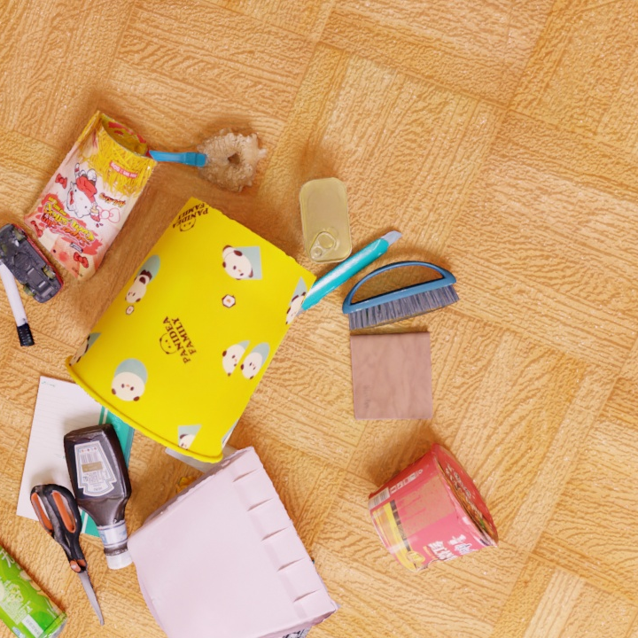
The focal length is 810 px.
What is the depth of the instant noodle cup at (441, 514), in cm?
99.7
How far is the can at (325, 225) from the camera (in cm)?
101.4
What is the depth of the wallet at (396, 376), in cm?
104.5
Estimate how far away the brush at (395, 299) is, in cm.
101.6
